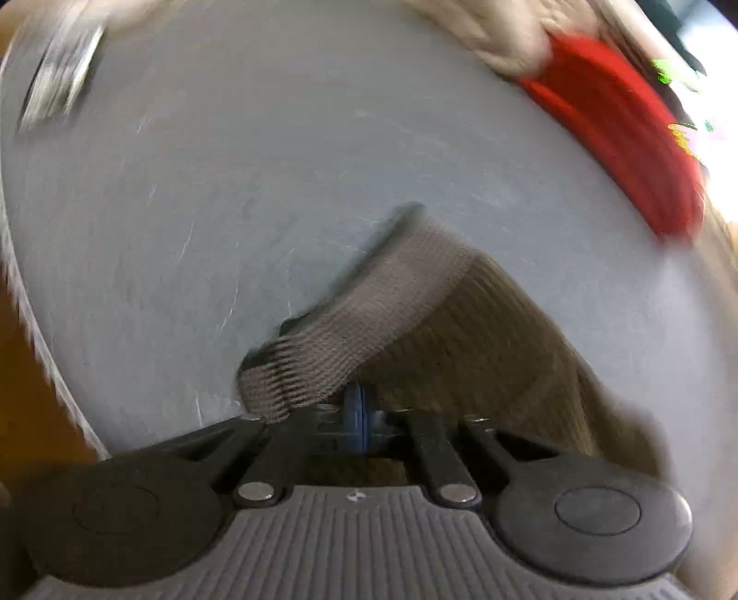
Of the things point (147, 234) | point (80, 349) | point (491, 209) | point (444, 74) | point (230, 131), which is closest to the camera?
point (80, 349)

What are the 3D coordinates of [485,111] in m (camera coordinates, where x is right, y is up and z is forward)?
(0.219, 0.363, 0.508)

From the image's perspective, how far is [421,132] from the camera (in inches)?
14.79

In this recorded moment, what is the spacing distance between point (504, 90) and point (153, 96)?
717mm

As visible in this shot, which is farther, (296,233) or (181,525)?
(296,233)

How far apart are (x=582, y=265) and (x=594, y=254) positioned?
0.065m

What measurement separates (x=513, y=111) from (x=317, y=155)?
1.744 feet

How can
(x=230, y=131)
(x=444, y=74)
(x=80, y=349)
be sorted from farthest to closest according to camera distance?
(x=444, y=74) → (x=230, y=131) → (x=80, y=349)

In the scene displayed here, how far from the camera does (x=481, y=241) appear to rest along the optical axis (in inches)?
13.52

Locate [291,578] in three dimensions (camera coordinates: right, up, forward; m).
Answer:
(-0.011, -0.041, 0.041)

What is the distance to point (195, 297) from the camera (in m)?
0.206

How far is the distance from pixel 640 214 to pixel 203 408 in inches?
40.95

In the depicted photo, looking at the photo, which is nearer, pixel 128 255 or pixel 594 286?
pixel 128 255

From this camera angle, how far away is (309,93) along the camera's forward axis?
334 mm

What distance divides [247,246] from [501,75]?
837mm

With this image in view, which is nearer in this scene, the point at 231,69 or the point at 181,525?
the point at 181,525

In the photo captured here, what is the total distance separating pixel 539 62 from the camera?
2.000ft

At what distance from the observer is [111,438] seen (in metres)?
0.156

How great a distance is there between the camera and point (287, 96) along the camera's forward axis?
1.048 ft

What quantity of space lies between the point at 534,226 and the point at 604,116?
0.569 m

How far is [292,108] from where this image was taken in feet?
1.024

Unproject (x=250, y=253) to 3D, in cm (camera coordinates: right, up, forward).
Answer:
(-8.0, 4.4, 23.1)

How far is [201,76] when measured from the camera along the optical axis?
0.298 metres
